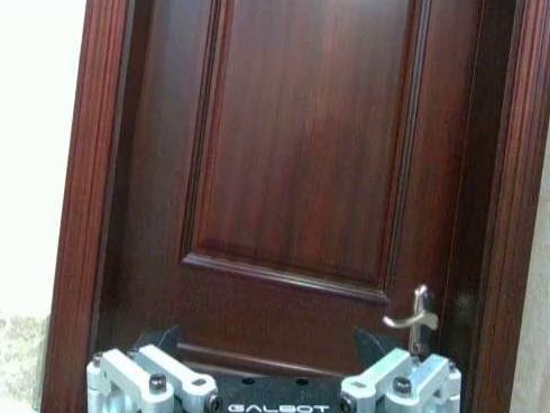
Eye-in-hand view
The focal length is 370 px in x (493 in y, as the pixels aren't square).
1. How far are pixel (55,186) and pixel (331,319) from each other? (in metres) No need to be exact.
0.56 m
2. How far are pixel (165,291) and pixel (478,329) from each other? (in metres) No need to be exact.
0.60 m
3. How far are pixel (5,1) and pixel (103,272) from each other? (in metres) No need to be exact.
0.38 m
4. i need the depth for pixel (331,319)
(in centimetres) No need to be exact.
76 cm
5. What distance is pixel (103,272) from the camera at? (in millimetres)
609 mm
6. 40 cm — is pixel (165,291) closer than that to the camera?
no
